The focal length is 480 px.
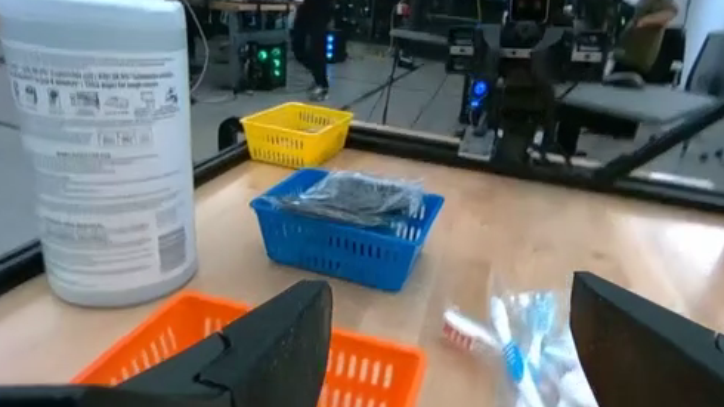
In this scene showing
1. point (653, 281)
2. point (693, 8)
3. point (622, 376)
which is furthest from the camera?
point (693, 8)

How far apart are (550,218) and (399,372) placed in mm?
402

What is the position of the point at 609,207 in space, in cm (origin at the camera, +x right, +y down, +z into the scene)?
(34.7, 0.6, 64.2)

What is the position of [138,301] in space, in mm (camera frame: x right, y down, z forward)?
(-167, 73, 373)

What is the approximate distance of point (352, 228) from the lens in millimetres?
396

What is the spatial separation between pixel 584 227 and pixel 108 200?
509mm

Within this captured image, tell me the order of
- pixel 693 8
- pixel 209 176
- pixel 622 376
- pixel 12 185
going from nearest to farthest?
1. pixel 622 376
2. pixel 209 176
3. pixel 12 185
4. pixel 693 8

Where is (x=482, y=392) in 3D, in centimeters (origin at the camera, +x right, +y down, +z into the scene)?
(8.1, 12.7, 31.4)

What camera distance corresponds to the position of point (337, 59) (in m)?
4.283

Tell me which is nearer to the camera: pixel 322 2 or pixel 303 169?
pixel 303 169

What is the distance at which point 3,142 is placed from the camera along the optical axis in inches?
108.81

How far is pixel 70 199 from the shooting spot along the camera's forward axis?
13.14 inches

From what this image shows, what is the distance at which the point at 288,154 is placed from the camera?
2.170 feet

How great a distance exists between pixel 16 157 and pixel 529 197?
2.791 meters

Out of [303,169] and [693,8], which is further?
[693,8]

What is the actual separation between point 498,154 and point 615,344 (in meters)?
0.687

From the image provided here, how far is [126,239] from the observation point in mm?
352

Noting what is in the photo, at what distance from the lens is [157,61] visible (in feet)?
1.049

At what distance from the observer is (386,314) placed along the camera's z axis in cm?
38.8

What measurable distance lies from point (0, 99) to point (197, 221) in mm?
3868

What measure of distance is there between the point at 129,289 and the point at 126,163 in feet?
0.319

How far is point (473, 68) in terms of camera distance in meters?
0.556

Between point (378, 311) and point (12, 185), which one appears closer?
point (378, 311)
